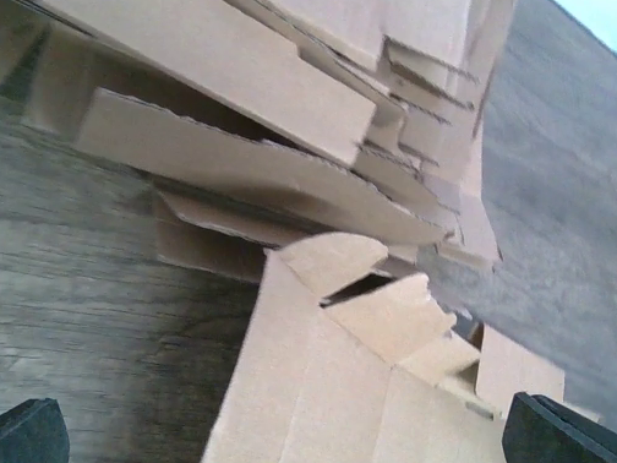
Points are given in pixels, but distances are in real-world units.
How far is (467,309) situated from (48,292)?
0.880 feet

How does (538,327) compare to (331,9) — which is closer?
(331,9)

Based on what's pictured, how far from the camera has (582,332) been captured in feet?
1.40

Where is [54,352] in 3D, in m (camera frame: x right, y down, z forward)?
(-0.108, 0.051, 0.195)

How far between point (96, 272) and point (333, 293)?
0.11 metres

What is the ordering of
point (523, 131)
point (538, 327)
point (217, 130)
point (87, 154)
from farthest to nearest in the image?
point (523, 131), point (538, 327), point (87, 154), point (217, 130)

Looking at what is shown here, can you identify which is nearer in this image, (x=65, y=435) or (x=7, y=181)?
(x=65, y=435)

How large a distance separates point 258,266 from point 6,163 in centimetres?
12.2

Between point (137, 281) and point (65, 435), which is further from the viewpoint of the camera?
point (137, 281)

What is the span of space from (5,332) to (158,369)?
0.07 meters

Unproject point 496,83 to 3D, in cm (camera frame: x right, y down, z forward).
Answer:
(16.4, -12.9, 43.1)

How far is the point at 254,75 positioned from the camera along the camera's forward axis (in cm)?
18.1

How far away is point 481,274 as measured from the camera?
0.37 m

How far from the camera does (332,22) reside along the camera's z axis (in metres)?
0.19

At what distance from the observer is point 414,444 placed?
295 millimetres

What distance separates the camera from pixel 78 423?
0.638ft

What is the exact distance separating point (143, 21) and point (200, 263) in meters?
0.10

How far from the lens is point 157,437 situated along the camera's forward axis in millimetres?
211

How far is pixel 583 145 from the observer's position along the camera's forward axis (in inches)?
19.58

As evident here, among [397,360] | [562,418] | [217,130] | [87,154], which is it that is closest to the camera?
[562,418]

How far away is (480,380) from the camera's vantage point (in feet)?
0.97

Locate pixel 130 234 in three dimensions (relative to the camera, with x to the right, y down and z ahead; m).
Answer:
(-0.085, 0.001, 0.224)

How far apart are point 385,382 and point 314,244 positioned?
0.460 ft
